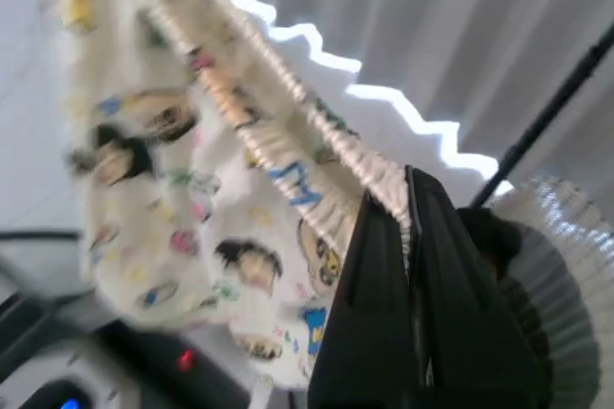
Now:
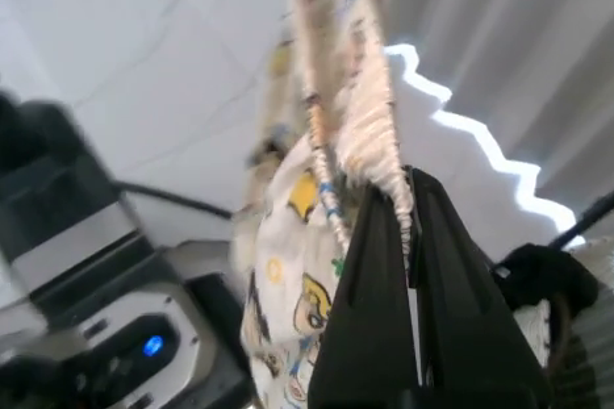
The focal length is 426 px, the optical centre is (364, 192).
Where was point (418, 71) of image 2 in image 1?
[324, 49]
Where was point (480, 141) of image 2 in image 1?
[398, 107]
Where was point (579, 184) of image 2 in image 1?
[494, 134]
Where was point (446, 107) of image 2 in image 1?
[358, 79]
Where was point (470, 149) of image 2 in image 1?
[389, 117]
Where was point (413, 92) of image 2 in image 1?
[323, 70]
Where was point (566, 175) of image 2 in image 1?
[482, 127]
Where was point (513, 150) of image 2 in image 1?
[429, 111]
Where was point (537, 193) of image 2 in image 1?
[459, 149]
